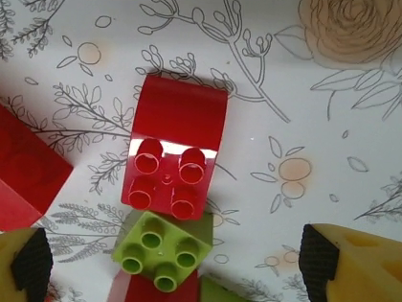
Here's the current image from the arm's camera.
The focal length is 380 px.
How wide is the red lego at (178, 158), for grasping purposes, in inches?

about 1.2 in

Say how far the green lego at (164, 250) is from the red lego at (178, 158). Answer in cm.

about 4.3 cm

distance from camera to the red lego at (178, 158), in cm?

about 13.3 cm

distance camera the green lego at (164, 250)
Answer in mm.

about 150 mm

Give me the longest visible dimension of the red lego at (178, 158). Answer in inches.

about 2.0 in

